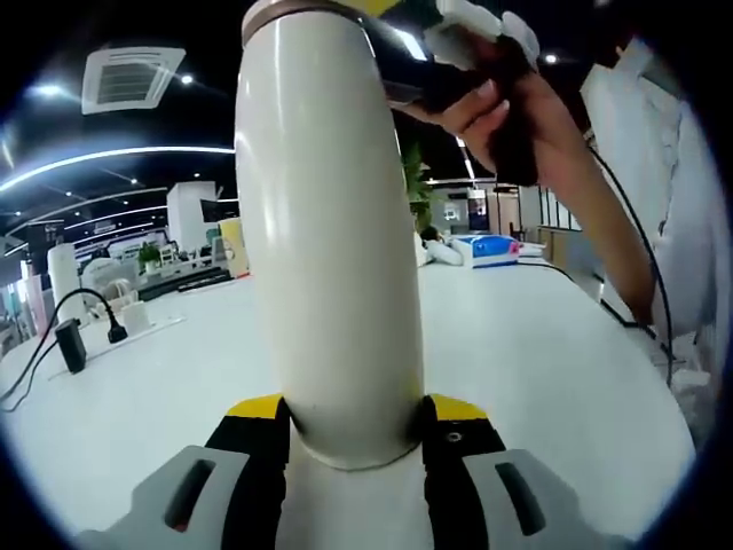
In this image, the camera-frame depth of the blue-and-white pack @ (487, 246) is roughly 482mm.
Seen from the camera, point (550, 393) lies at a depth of 97mm.
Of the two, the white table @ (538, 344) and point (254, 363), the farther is point (254, 363).
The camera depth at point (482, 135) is 126mm.
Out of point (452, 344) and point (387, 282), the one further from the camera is point (452, 344).
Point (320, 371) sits 73mm from the camera.
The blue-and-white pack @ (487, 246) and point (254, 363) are 489mm apart.
